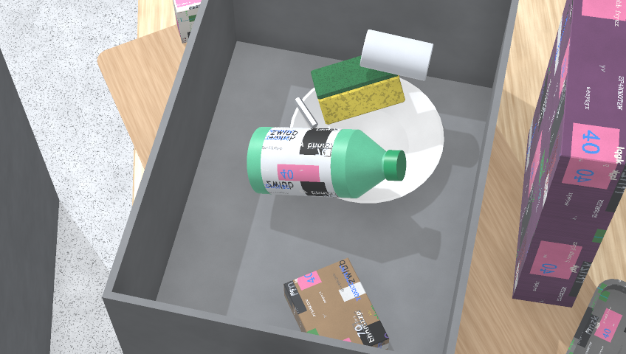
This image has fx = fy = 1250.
the spot at (281, 153) distance from lens ... 4.0 feet
the sponge @ (354, 90) depth ... 4.2 feet
distance camera to the cylinder @ (396, 54) ... 4.0 feet
deeper of the box @ (335, 306) and the spot at (242, 52) ... The spot at (242, 52)
the bottle @ (320, 162) depth (from camera) ... 3.9 feet
depth reading for the spot at (200, 236) ... 4.2 feet
the sponge @ (354, 90) ↔ the cylinder @ (396, 54) distance ... 0.2 feet
